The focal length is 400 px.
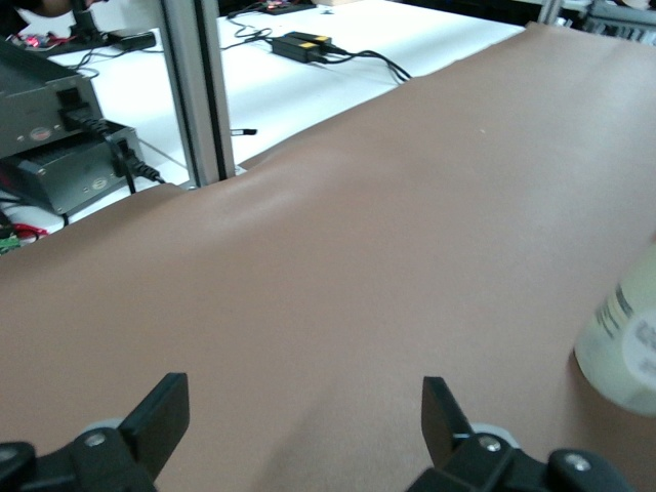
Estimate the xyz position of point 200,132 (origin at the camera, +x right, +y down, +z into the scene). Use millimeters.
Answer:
(-122, -110, 369)

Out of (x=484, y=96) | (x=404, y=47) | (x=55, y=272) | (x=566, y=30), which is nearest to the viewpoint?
(x=55, y=272)

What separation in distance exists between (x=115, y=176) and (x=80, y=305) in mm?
203

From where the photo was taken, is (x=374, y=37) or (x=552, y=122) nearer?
(x=552, y=122)

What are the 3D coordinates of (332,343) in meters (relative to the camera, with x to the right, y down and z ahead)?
(0.001, 0.070, 0.300)

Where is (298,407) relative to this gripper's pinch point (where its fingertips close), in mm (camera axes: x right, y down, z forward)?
(-11, 41, 96)

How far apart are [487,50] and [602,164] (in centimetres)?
56.2

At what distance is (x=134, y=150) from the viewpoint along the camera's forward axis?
469 mm

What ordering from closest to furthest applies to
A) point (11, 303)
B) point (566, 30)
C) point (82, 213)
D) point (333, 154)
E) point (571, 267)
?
1. point (11, 303)
2. point (571, 267)
3. point (82, 213)
4. point (333, 154)
5. point (566, 30)

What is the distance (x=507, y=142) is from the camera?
0.577 m

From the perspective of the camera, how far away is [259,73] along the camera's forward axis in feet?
2.548

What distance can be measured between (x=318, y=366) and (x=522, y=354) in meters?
0.156

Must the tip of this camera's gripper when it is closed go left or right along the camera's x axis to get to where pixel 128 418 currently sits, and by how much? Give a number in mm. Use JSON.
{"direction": "left", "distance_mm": 50}

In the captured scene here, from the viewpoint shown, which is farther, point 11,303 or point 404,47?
point 404,47

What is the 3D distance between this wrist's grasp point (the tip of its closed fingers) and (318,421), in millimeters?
102

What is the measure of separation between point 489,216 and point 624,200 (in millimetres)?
187

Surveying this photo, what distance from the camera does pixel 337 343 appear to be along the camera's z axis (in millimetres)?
300

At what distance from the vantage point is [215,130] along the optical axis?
38.3 cm

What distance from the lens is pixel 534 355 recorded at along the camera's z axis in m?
0.301

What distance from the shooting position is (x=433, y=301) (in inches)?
13.25

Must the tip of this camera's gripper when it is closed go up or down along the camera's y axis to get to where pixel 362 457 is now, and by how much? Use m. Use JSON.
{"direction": "down", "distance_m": 0.063}

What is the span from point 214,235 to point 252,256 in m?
0.050

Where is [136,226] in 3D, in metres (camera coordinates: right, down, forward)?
(-0.193, -0.024, 0.392)

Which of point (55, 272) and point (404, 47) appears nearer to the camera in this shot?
point (55, 272)

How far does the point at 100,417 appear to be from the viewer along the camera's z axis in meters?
0.249

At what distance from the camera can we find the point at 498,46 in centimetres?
99.5

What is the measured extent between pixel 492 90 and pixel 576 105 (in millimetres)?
149
